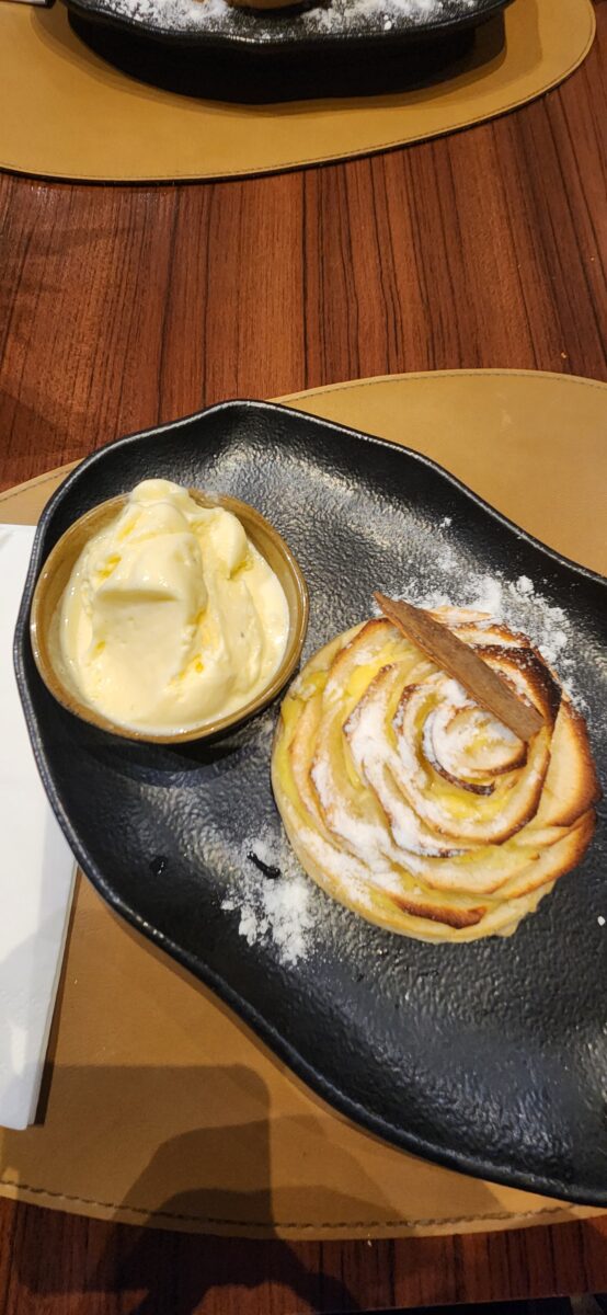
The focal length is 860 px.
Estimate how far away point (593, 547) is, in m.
0.34
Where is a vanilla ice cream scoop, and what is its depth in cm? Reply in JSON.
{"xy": [172, 614], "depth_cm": 24.2}
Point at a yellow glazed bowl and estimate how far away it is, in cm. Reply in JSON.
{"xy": [61, 576], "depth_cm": 26.3}
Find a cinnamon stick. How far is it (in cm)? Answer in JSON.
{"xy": [462, 665], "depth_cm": 25.9}
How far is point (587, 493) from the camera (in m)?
0.35
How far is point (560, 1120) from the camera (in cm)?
24.4
